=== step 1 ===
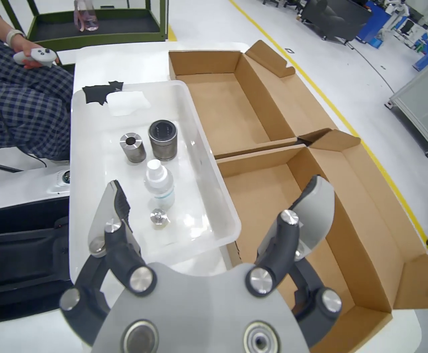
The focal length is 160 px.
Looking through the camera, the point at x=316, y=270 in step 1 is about 284 mm away.
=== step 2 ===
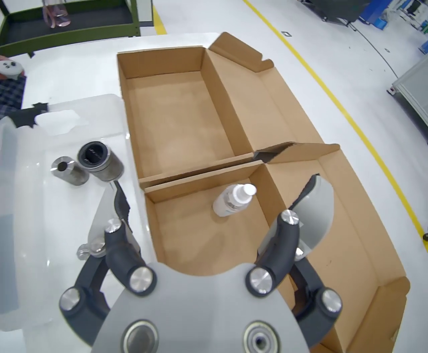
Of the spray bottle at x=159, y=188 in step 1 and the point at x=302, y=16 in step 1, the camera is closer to the spray bottle at x=159, y=188 in step 1.
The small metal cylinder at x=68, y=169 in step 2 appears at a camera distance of 259 mm.
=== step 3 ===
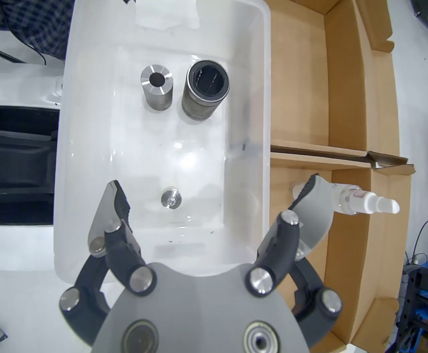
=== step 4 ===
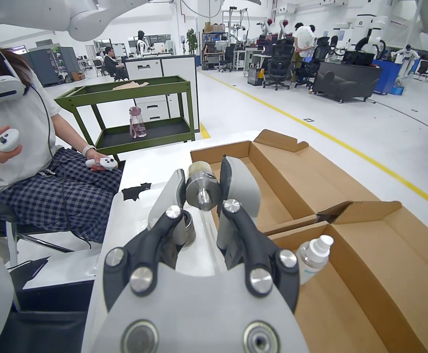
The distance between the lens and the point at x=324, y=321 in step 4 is 228 mm.
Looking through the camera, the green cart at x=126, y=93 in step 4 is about 864 mm away.
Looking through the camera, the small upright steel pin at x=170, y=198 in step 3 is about 195 mm away.
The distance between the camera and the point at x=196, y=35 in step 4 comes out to 5729 mm.
